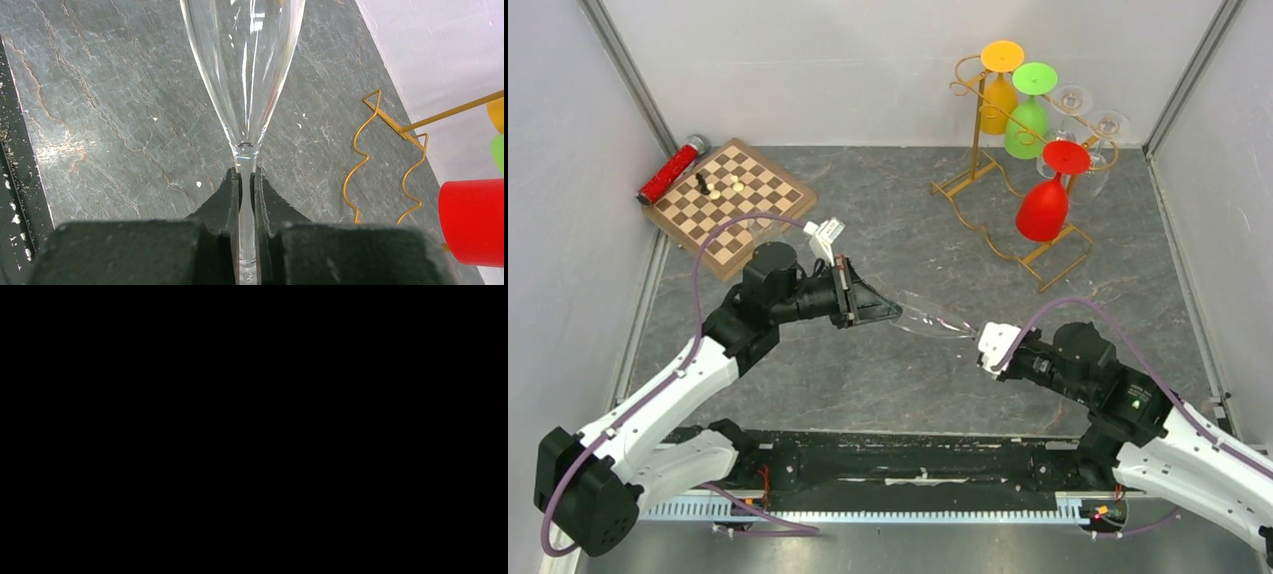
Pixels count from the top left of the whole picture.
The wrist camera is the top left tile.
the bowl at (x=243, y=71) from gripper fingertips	2.3 inches
